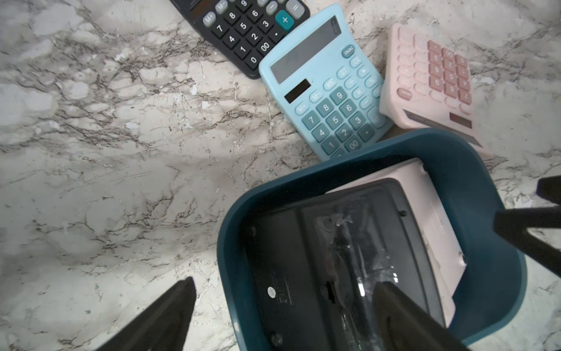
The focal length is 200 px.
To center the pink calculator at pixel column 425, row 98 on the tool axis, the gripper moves 6.2 inches to the right and 2.5 inches up.
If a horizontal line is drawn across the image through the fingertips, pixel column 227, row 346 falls below it.
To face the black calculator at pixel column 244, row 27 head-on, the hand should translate 1.8 inches to the left and 5.2 inches up.
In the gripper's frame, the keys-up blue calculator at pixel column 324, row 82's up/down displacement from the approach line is 3.1 inches up.
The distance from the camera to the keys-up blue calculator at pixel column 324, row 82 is 9.0 inches.
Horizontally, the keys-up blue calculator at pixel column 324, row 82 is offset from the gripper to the right.
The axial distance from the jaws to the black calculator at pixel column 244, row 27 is 8.8 inches.
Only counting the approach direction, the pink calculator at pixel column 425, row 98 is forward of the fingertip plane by 6.7 inches.
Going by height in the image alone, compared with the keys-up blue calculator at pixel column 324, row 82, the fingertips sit lower.
